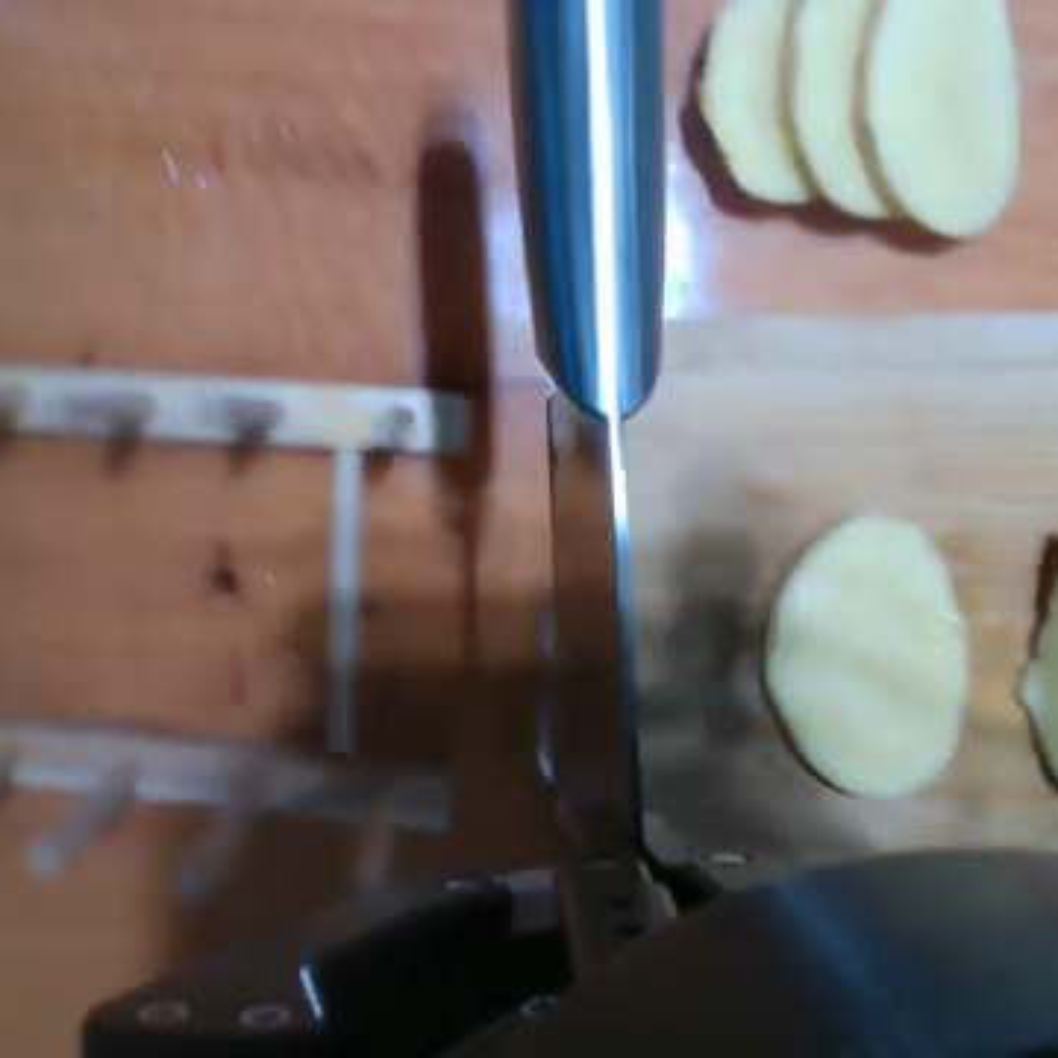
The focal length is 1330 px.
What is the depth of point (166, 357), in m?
0.449
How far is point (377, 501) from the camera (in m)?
0.447
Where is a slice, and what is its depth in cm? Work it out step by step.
Position in the image: (871, 645)
Edge pixels: (866, 518), (866, 794)
Span in the image = 794 - 518 = 276 px
Physical span ≈ 8.7 cm
Distance from the camera = focal length × physical span / span in the image = 1330 × 8.7 / 276 = 41.9 cm
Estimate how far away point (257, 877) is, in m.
0.460
